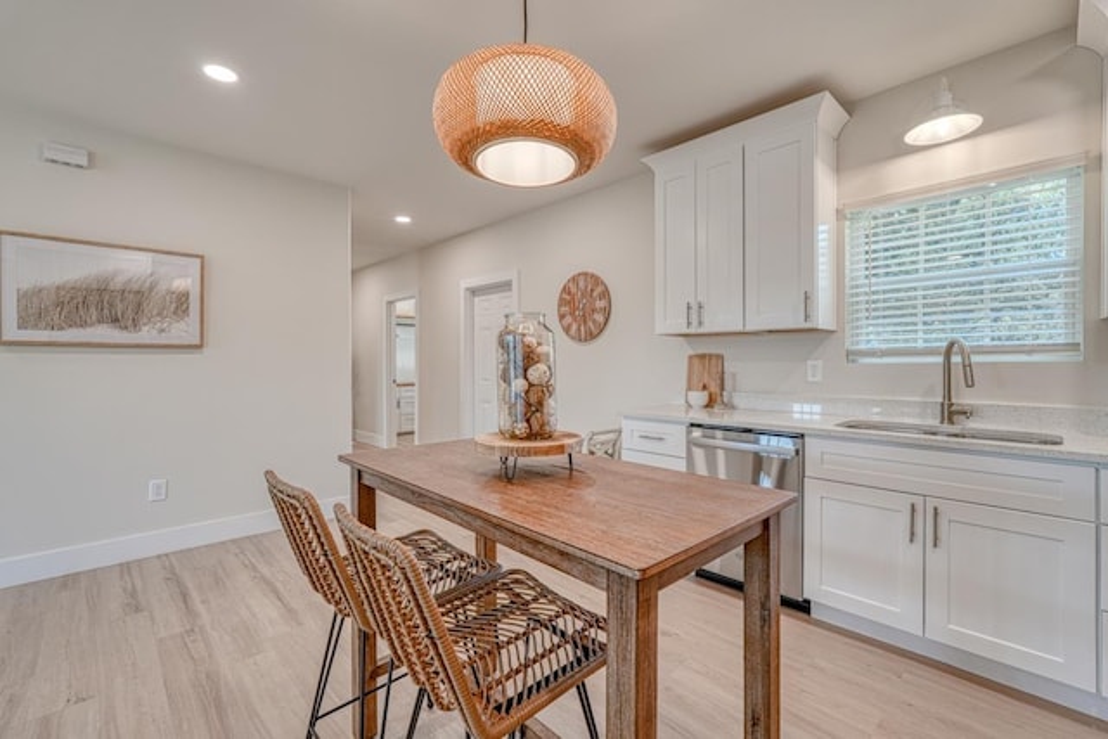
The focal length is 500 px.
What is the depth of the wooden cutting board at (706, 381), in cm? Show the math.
Edge pixels: (708, 352), (709, 407)
Real span ~ 35.0 cm
Span in pixels = sqrt((709 - 708)**2 + (407 - 352)**2) = 55 px
Distance = focal length * real span / span in pixels = 500 * 35.0 / 55 = 318.2 cm
